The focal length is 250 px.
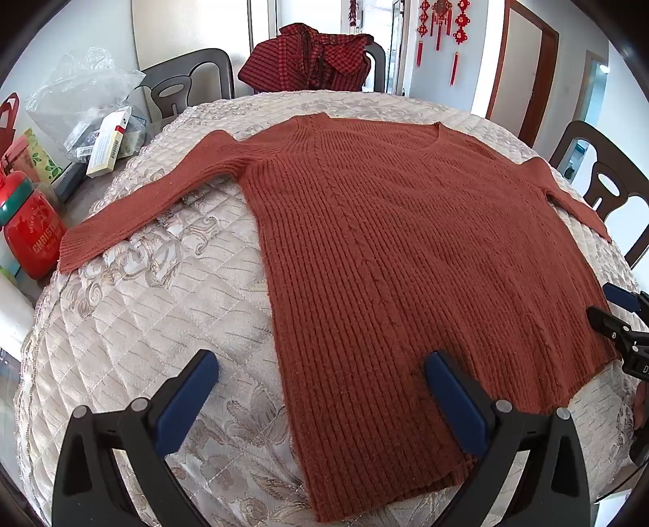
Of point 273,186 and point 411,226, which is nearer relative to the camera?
point 411,226

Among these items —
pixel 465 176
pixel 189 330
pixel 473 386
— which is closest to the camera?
pixel 473 386

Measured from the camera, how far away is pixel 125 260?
0.15 meters

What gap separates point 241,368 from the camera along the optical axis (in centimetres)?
11.1

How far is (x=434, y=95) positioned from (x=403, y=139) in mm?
2914

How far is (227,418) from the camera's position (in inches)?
3.73

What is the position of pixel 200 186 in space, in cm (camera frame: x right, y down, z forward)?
(-11.6, -8.9, 20.9)

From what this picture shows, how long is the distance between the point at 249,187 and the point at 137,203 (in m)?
0.12

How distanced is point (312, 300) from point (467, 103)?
8.672 feet

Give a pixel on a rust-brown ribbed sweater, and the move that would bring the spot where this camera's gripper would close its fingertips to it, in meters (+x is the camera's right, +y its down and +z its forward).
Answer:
(406, 251), offset (0.052, -0.051, 0.014)

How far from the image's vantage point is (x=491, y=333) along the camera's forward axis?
110 mm

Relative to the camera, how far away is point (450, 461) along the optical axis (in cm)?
7.4

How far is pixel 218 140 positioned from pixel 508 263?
276 millimetres

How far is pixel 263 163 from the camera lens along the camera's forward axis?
0.638 ft

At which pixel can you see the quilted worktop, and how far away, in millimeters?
(142,324), 122 millimeters

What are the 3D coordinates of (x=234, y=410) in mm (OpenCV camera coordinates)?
(-39, 60, 97)

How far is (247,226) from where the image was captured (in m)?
0.17

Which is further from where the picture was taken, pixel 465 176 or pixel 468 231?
pixel 465 176

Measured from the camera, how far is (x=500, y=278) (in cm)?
13.3
